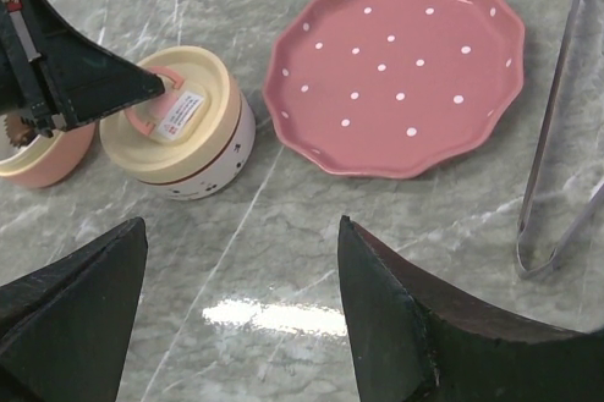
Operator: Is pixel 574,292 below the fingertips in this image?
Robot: Yes.
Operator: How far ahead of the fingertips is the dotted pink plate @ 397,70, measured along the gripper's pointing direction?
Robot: 22.2 centimeters.
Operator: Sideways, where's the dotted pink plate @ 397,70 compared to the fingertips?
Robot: Approximately 11.5 centimeters right.
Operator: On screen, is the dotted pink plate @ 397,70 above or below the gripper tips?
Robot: In the picture, the dotted pink plate @ 397,70 is above the gripper tips.
